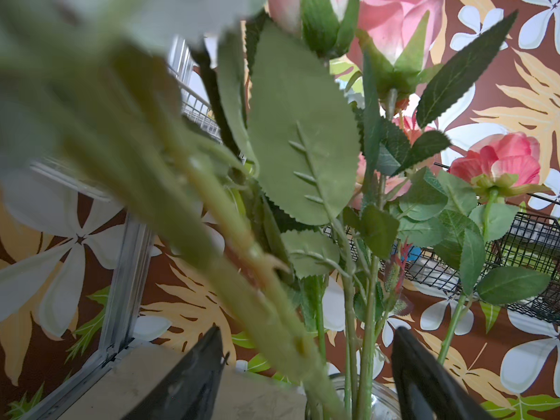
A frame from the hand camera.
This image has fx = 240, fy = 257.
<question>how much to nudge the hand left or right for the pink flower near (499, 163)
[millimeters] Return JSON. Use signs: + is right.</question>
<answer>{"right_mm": 189}</answer>
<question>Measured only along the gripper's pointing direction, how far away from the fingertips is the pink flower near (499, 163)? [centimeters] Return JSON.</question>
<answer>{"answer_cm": 16.2}</answer>
